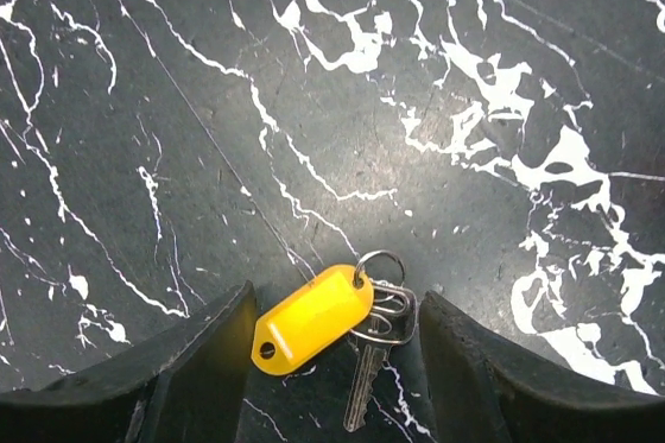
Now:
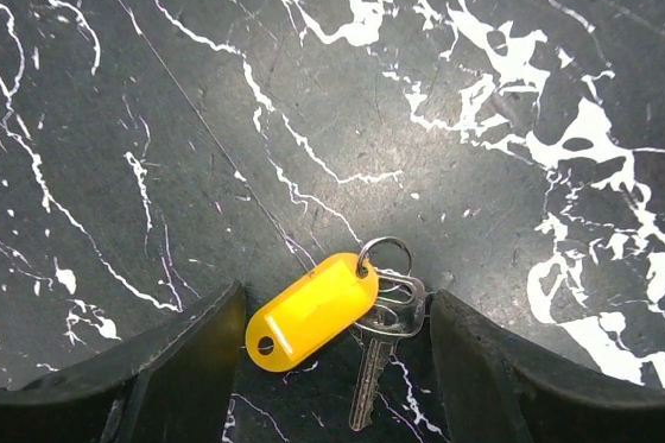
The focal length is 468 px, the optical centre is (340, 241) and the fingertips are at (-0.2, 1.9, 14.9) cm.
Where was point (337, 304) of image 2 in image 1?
[335, 313]
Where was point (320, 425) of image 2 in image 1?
[316, 426]
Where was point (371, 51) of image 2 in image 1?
[370, 78]
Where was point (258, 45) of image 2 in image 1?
[265, 70]
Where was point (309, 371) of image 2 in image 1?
[307, 374]
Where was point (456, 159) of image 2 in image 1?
[447, 180]
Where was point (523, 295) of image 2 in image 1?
[507, 306]
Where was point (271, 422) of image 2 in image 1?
[270, 422]
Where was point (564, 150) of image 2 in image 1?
[546, 173]
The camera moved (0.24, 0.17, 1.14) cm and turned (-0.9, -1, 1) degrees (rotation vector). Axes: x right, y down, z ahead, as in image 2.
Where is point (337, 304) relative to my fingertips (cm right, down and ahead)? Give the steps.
Same point in image 1: (335, 313)
Lens distortion: small
Corrected for the turn = (335, 313) rotated by (0.9, 1, -1) degrees = (344, 305)
Shift in x = 344 − 337 = 7 px, too small to triangulate
Estimated depth ≈ 14.7 cm
Right of the camera = (x − centre x) × depth / focal length = (337 − 340) × 14.7 / 468 = -0.1 cm
Down from the camera = (y − centre y) × depth / focal length = (304 − 241) × 14.7 / 468 = 2.0 cm
From the fingertips = (right, down, depth) − fingertips = (-0.1, 2.0, 14.7) − (-0.2, 1.9, 14.9) = (0.1, 0.1, -0.2) cm
If I closed now, would that point be between the fingertips? yes
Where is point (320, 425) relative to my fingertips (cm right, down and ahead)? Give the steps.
Same point in image 1: (316, 426)
Lens distortion: small
Corrected for the turn = (316, 426) rotated by (0.9, 1, -1) degrees = (327, 418)
Shift in x = 327 − 320 = 7 px, too small to triangulate
Estimated depth ≈ 15.4 cm
Right of the camera = (x − centre x) × depth / focal length = (320 − 340) × 15.4 / 468 = -0.7 cm
Down from the camera = (y − centre y) × depth / focal length = (425 − 241) × 15.4 / 468 = 6.1 cm
From the fingertips = (right, down, depth) − fingertips = (-0.7, 6.1, 15.4) − (-0.2, 1.9, 14.9) = (-0.5, 4.2, 0.5) cm
If I closed now, would that point be between the fingertips? no
